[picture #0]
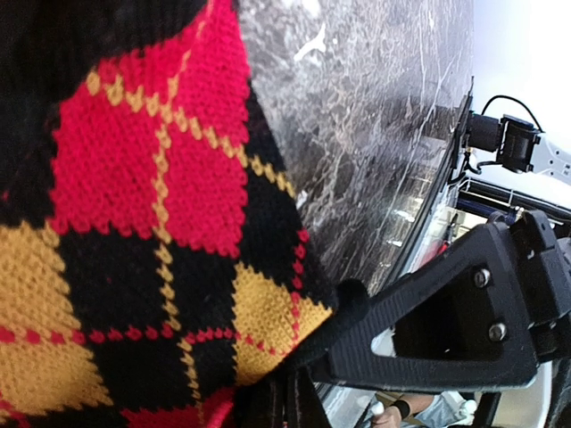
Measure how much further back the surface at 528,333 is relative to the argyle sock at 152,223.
~3.3cm
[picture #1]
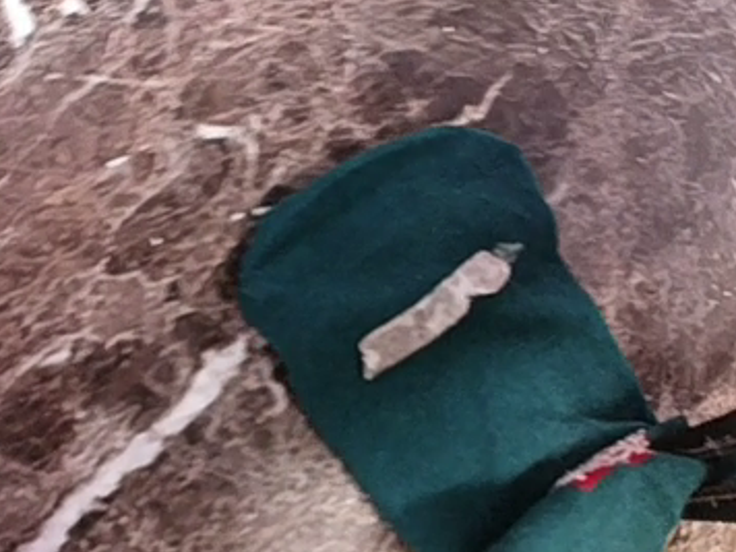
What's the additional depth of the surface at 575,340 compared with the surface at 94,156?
~2.3cm
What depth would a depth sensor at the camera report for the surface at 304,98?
~17.2cm
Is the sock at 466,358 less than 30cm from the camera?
yep
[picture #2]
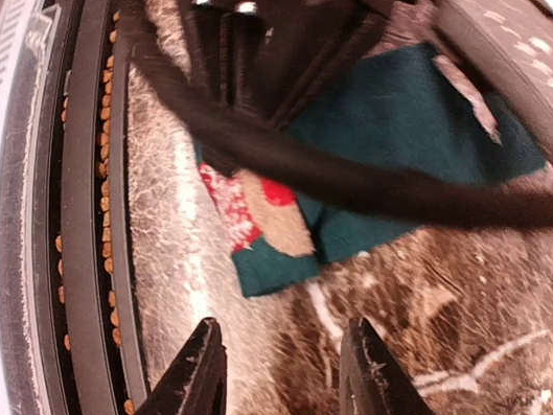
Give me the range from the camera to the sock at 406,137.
~15.3cm
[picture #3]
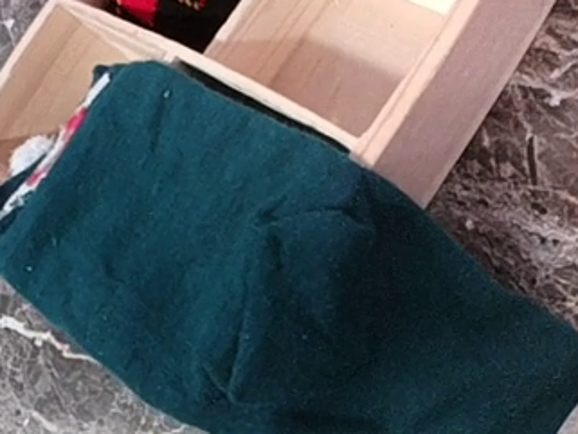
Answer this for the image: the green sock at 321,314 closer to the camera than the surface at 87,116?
yep
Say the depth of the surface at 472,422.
~16.5cm
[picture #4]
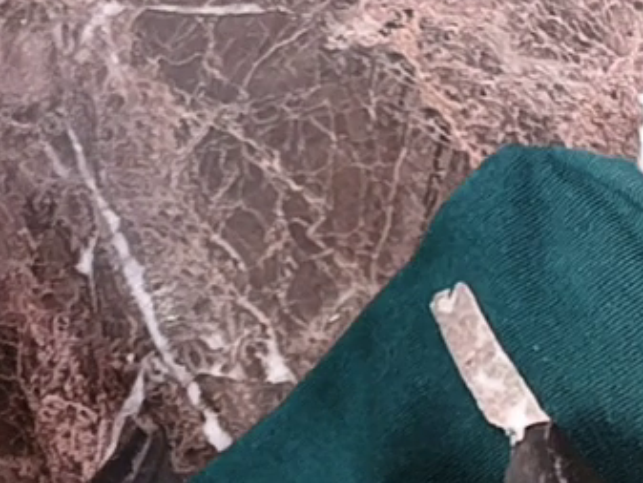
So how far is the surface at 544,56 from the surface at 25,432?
~19.3cm
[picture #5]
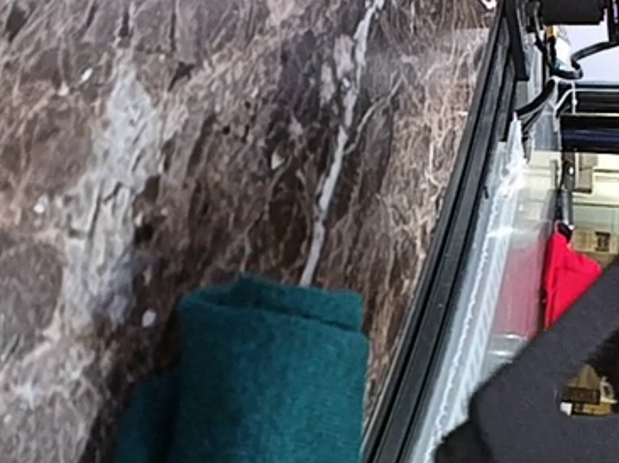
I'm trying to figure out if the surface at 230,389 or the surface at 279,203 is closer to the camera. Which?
the surface at 230,389
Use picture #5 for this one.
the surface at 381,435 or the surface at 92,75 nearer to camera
the surface at 92,75
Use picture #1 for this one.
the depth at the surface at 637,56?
~22.3cm
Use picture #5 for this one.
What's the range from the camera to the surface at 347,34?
~15.3cm
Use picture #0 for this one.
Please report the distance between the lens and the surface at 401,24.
~12.2cm
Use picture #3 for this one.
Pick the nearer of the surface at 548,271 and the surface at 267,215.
the surface at 267,215
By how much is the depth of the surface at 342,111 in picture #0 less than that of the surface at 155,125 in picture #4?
10.0cm
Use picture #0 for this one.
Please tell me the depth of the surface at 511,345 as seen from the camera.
~8.2cm
